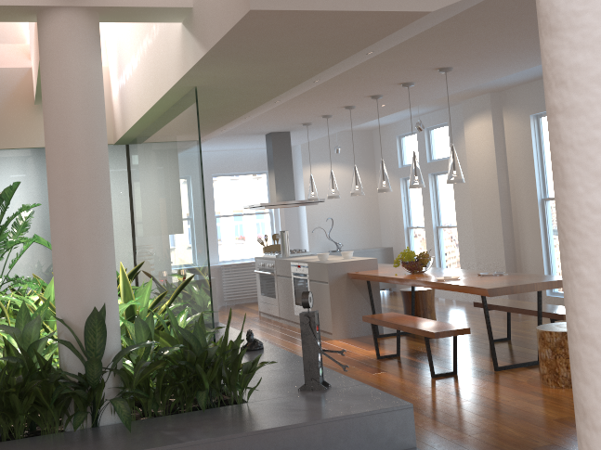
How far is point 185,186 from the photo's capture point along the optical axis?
5882 millimetres

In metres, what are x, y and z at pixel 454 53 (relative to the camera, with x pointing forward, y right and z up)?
(6.27, 1.19, 1.33)

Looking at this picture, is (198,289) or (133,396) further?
(198,289)

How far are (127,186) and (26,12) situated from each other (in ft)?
14.5

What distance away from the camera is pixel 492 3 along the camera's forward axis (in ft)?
15.6

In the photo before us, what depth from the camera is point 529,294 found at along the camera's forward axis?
995cm

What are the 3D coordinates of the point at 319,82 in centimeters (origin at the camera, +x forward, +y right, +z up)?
(670, 15, 117)

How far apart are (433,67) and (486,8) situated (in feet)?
6.46

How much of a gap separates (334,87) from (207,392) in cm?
387

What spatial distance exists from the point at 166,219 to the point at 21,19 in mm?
2504

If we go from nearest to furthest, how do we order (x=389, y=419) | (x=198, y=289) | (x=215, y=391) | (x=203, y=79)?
(x=389, y=419)
(x=215, y=391)
(x=203, y=79)
(x=198, y=289)

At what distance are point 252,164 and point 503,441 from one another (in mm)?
9487

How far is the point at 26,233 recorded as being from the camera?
8.41 meters

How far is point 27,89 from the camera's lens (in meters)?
8.34

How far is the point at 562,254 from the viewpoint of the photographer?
2.02ft

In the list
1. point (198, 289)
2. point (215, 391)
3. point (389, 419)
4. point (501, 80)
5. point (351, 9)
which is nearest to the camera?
point (351, 9)

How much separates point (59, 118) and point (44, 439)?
5.35ft

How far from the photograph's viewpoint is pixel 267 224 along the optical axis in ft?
45.7

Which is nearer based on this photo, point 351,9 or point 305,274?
point 351,9

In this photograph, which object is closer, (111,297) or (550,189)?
(111,297)

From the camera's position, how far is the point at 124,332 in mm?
5269

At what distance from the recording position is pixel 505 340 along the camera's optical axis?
8049 millimetres

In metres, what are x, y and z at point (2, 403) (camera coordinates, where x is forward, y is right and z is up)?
(4.29, -1.52, -0.91)
